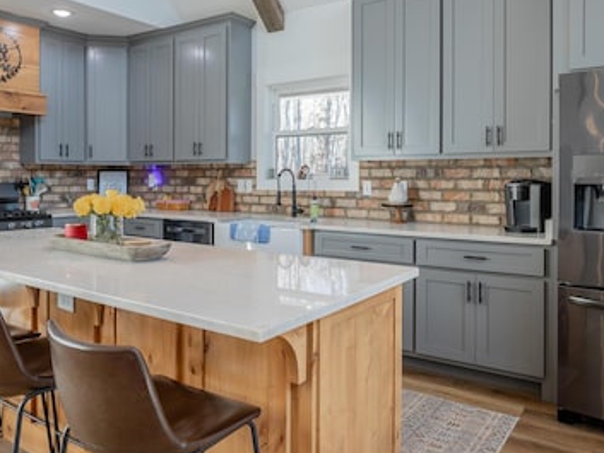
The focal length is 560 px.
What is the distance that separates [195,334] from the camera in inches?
73.7

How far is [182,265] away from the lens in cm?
219

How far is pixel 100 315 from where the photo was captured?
215 centimetres

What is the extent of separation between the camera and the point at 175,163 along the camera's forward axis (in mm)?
5298

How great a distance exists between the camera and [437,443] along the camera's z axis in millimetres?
2742

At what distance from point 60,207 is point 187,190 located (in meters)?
1.27

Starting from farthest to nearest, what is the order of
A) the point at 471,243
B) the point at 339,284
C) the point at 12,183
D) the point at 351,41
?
the point at 12,183 > the point at 351,41 > the point at 471,243 > the point at 339,284

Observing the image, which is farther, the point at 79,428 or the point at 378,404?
the point at 378,404

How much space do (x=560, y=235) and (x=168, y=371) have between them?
2.07m

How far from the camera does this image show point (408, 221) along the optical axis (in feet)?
13.6

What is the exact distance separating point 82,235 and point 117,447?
56.6 inches

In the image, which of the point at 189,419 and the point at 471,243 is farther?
the point at 471,243

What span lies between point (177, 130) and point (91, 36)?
135cm

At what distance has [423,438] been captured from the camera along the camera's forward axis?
2791 millimetres

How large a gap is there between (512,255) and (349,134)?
1531 millimetres

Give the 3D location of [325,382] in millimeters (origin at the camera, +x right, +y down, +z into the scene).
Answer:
(71, 467, 1724)

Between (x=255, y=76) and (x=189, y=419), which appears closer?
(x=189, y=419)

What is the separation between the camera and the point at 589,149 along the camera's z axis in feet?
9.17

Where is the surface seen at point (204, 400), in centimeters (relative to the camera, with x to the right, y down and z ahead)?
(-29, 52, 170)

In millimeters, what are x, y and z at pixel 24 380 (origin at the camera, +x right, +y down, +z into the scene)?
(-881, 486, 1782)

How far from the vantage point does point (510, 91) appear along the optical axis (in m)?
3.45

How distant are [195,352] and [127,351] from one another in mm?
590

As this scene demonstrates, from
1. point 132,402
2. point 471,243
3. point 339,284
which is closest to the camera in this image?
point 132,402
